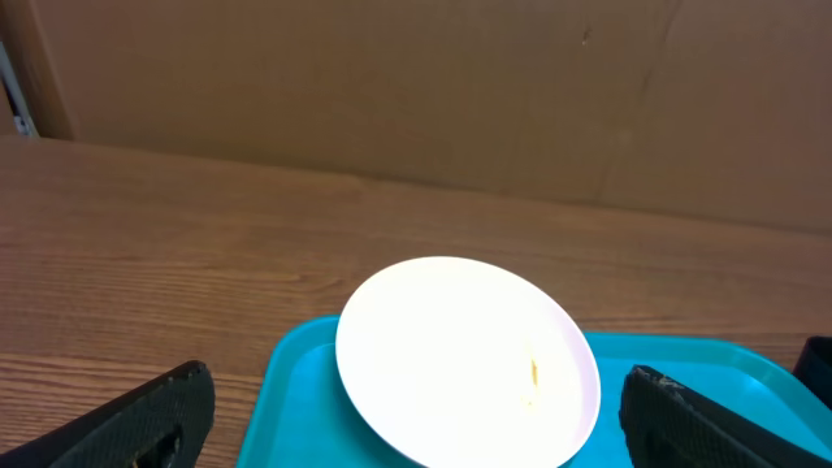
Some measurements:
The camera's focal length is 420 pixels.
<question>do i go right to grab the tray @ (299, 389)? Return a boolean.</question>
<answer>false</answer>
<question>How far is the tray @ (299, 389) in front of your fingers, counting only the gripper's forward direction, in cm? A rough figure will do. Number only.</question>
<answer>14</answer>
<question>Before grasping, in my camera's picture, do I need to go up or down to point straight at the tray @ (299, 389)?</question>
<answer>down</answer>
